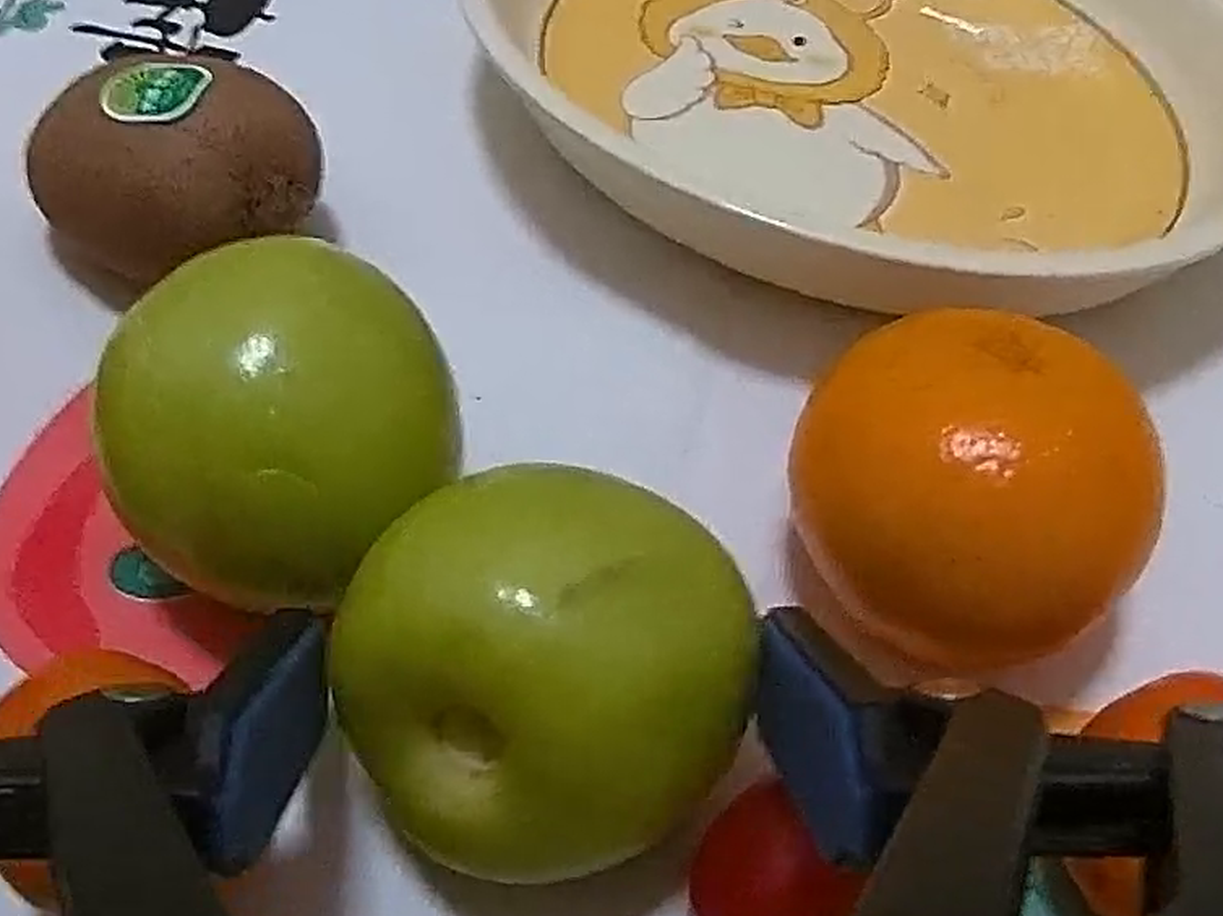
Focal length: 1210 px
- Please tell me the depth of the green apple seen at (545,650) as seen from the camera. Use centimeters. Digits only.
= 12.1
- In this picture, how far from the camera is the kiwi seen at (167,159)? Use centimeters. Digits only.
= 21.3
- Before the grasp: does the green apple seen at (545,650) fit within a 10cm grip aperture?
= Yes
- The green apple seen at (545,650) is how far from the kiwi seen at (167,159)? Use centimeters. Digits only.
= 13.2
